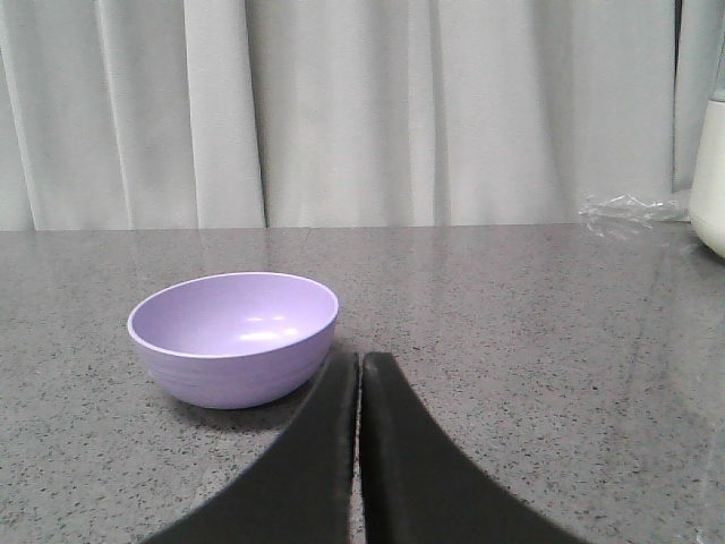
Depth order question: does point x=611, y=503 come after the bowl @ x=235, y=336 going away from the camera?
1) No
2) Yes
1
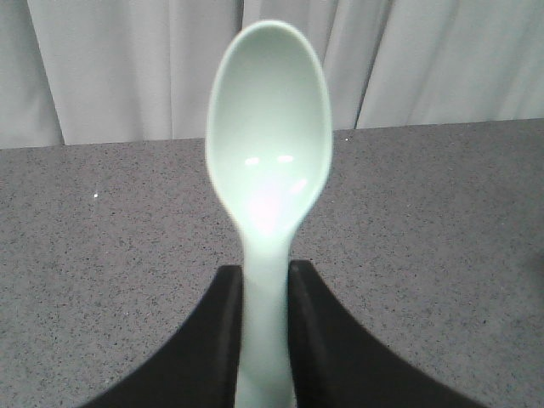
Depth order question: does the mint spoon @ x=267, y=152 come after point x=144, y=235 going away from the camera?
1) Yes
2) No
2
